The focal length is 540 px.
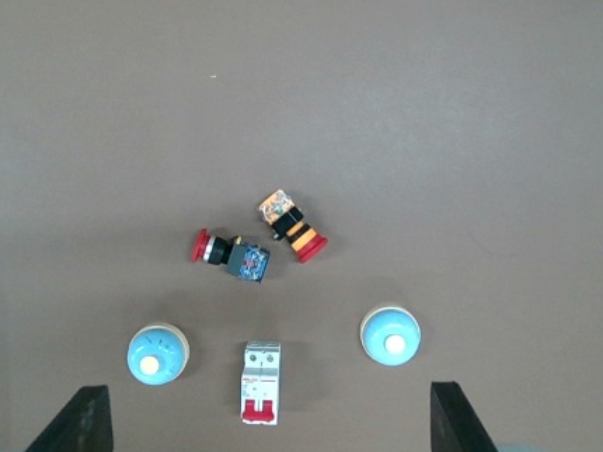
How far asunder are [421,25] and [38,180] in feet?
1.46

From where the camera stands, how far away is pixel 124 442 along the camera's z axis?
2.023ft

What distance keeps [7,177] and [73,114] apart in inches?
3.94

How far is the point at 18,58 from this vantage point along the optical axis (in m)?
0.57

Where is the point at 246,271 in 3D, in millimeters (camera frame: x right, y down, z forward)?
(-57, 47, 569)

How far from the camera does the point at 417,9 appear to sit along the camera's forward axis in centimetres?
56.7

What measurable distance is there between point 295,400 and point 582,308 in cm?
33.3

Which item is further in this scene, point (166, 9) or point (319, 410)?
point (319, 410)

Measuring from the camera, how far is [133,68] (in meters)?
0.57

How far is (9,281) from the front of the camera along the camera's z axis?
1.963ft

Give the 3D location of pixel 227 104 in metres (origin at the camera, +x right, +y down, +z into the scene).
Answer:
(-0.079, -0.131, 0.578)

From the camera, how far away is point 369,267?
596mm

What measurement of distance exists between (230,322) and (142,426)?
0.15 m

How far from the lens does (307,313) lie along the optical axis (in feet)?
1.97

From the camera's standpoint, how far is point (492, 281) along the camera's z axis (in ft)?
1.96

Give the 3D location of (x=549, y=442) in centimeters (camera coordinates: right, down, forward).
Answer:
(27.6, 24.2, 61.3)

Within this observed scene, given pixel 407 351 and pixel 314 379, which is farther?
pixel 314 379

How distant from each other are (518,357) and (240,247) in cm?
32.9

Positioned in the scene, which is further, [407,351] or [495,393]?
[495,393]

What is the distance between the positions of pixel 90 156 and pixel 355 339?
1.150 ft

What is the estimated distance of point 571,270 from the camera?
1.949ft
